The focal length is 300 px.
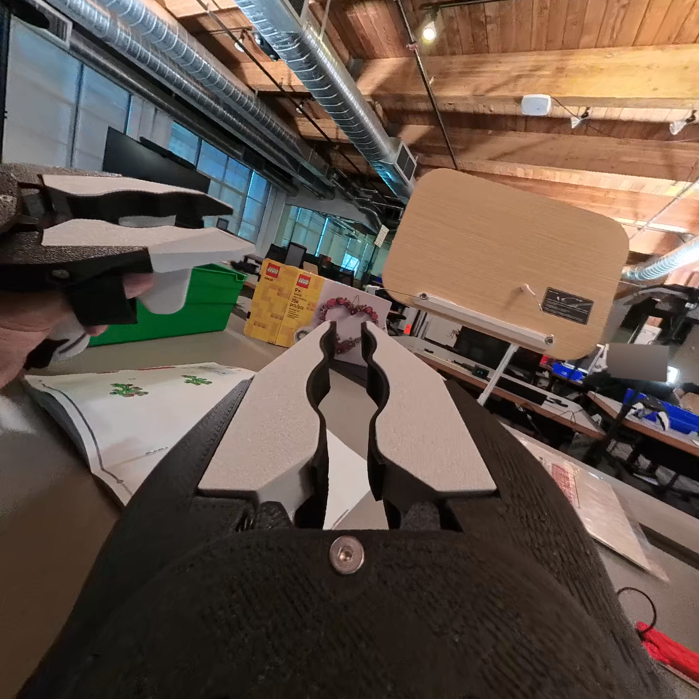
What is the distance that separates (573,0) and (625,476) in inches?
165.22

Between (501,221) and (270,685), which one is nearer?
(270,685)

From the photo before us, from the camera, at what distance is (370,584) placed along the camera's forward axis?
0.047 m

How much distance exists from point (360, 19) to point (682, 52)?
281.3cm

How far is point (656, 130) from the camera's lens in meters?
3.111

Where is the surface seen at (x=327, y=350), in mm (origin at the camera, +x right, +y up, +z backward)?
(-9, 0, -118)

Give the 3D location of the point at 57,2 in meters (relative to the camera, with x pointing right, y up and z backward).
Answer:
(-3.269, 3.890, -3.300)

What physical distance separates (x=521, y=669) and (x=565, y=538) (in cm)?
2.6

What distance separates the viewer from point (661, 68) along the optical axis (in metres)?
2.333

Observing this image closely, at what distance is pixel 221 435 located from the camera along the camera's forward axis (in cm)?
7.7

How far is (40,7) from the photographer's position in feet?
12.796

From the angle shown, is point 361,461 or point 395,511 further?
point 361,461

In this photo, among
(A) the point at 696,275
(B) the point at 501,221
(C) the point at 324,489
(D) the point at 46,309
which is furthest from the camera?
(A) the point at 696,275

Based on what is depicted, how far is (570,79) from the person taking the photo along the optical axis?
8.604ft

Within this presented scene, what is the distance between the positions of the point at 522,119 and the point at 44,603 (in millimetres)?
5124

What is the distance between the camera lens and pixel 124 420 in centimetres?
20.4

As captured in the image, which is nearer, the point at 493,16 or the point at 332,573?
the point at 332,573

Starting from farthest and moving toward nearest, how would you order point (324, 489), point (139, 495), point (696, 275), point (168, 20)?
point (696, 275) → point (168, 20) → point (324, 489) → point (139, 495)

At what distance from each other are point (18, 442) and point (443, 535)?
251 mm

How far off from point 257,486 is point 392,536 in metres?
0.031

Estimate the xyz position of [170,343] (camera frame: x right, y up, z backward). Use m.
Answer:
(-0.236, 0.008, -0.388)

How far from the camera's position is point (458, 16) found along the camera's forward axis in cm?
268.8

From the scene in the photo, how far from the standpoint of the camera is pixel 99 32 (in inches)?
142.99
